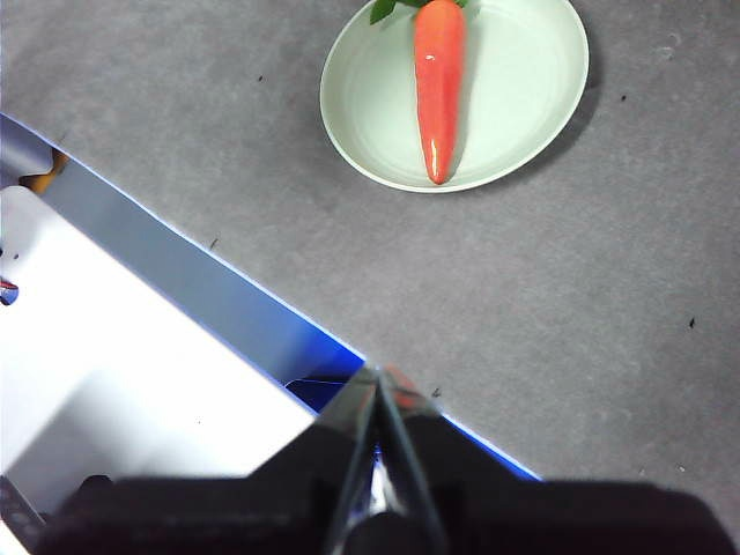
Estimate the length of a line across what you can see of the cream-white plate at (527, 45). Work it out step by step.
Physical size ~ 19.6 cm
Opposite edges: (320, 96), (579, 96)
Apparent size = 579 - 320 = 259 px
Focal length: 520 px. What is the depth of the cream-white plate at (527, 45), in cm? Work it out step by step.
Depth = focal length * physical size / apparent size = 520 * 19.6 / 259 = 39.4 cm
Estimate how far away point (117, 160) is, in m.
0.482
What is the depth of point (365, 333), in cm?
37.2
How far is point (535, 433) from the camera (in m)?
0.323
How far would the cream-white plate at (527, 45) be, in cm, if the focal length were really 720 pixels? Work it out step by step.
Depth = focal length * physical size / apparent size = 720 * 19.6 / 259 = 54.5 cm
